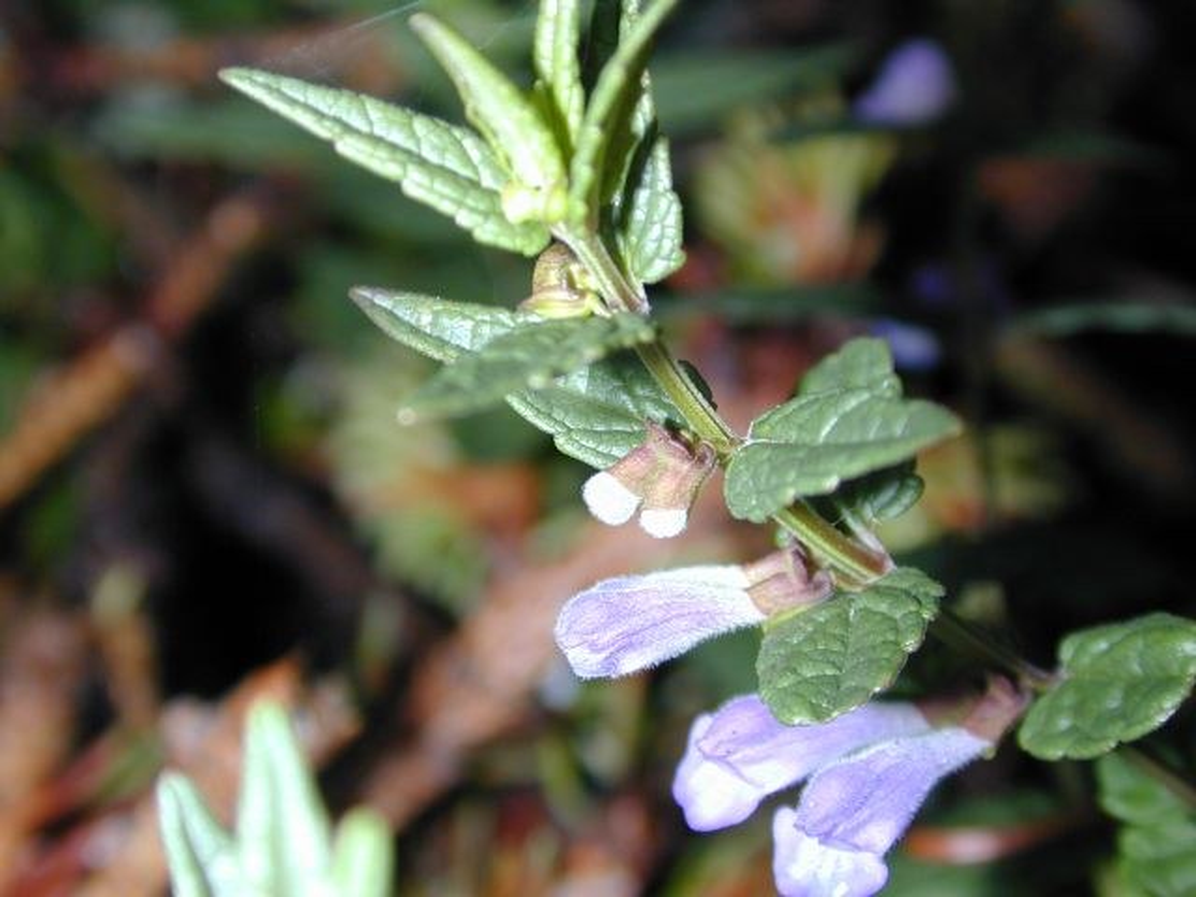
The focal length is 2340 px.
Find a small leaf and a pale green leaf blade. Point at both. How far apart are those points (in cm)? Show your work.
Small leaf: pixel (400, 152), depth: about 14.0 cm
Pale green leaf blade: pixel (561, 406), depth: about 15.1 cm
Offset across the image: about 1.8 cm
Depth offset = 15.1 - 14.0 = 1.1 cm
Straight-line distance = sqrt(offset across the image^2 + depth offset^2) = sqrt(1.8^2 + 1.1^2) = 2.1 cm
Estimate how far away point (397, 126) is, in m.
0.140
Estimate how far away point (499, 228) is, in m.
0.142
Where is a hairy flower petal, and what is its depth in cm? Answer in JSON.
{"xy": [768, 754], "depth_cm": 15.4}
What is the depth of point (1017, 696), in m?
0.162
